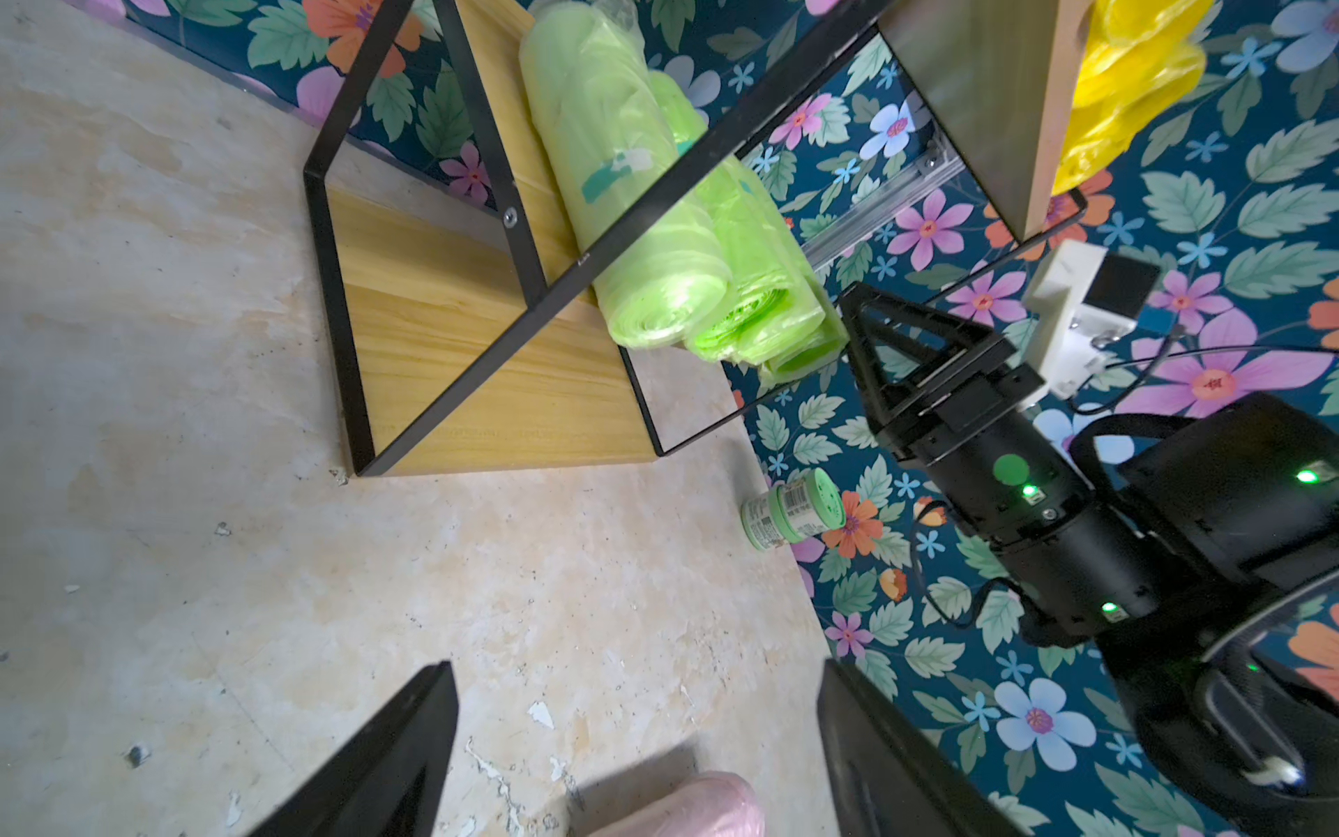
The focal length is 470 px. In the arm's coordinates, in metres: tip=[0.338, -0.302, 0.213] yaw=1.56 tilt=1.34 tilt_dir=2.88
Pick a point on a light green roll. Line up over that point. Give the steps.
Light green roll: pixel (597, 117)
Where the gripper would land: (300, 795)
Error right in the picture ≈ -0.050 m, after correcting for the viewing angle (in raw pixels, the point is right of the landing spot)
Error up in the picture ≈ 0.171 m
Picture right, in the arm's axes = (cos(yaw), sin(yaw)) = (cos(1.56), sin(1.56)) = (0.011, 1.000)
Picture up, in the arm's axes = (-sin(yaw), cos(yaw)) = (-1.000, 0.011)
Move = error right × picture right + error up × picture up = -0.050 × (0.011, 1.000) + 0.171 × (-1.000, 0.011) = (-0.172, -0.048) m
Goal = tip + move = (0.338, -0.302) + (-0.172, -0.048) = (0.166, -0.350) m
Length of the move = √((-0.172)² + (-0.048)²) = 0.179 m
Already lined up (within 0.02 m)? 0.179 ≥ 0.02, so no
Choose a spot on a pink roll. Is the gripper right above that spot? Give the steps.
Pink roll: pixel (713, 806)
Where the gripper would land: (300, 795)
Error right in the picture ≈ 0.231 m
Error up in the picture ≈ 0.010 m, after correcting for the viewing angle (in raw pixels, the point is below the landing spot)
Picture right, in the arm's axes = (cos(yaw), sin(yaw)) = (cos(1.56), sin(1.56)) = (0.011, 1.000)
Picture up, in the arm's axes = (-sin(yaw), cos(yaw)) = (-1.000, 0.011)
Move = error right × picture right + error up × picture up = 0.231 × (0.011, 1.000) + 0.010 × (-1.000, 0.011) = (-0.007, 0.231) m
Goal = tip + move = (0.338, -0.302) + (-0.007, 0.231) = (0.331, -0.071) m
Length of the move = √((-0.007)² + 0.231²) = 0.231 m
Lined up (within 0.02 m)? 0.231 ≥ 0.02, so no
